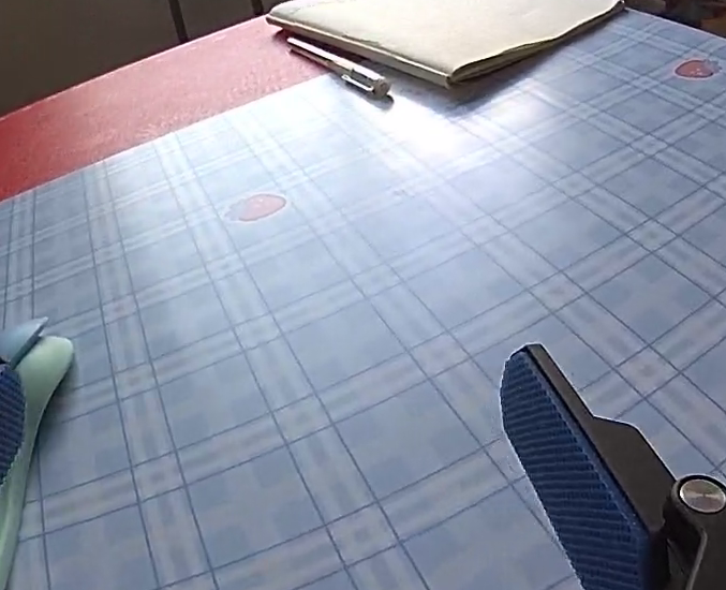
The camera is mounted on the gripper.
1. Which sits in front relative to the camera, the point at column 558, row 583 or the point at column 660, row 159?
The point at column 558, row 583
2. Can you measure the point at column 245, row 336 to the point at column 660, row 159? Give it in cm.
About 20.4 centimeters
3. I want to know how far the point at column 510, row 522 is from the point at column 488, row 54. Give it in cm.
About 29.9 centimeters
4. Nearer to camera: the point at column 245, row 336, or the point at column 510, row 522?
The point at column 510, row 522
